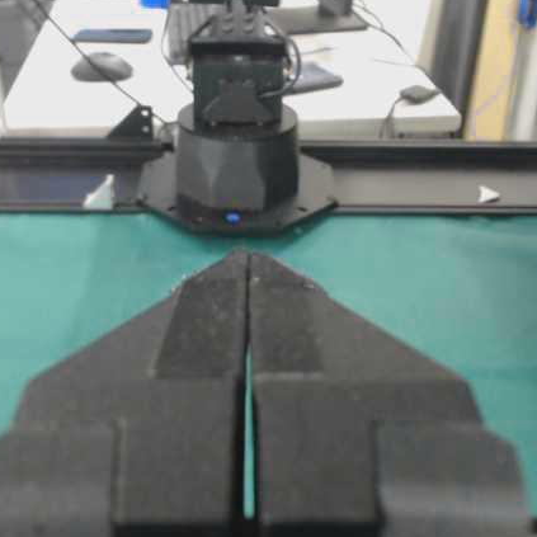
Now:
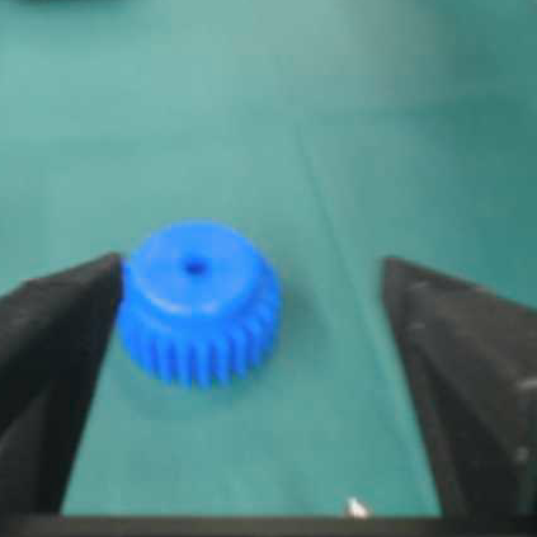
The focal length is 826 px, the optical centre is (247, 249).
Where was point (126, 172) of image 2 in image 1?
hidden
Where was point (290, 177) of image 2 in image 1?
hidden
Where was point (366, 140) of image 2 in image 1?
[490, 386]
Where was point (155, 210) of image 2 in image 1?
hidden
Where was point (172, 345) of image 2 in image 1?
out of view
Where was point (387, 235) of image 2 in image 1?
hidden
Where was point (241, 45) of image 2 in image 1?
[382, 293]
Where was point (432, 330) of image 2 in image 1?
on the gripper
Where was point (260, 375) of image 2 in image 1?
out of view
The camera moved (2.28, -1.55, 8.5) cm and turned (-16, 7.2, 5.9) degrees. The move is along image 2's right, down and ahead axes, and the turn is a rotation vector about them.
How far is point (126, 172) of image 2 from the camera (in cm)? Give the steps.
Match in image 1: hidden, so can't triangulate
Estimated depth ≈ 50.3 cm
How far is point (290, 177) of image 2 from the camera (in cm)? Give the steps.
Match in image 1: hidden, so can't triangulate
Estimated depth ≈ 50.1 cm
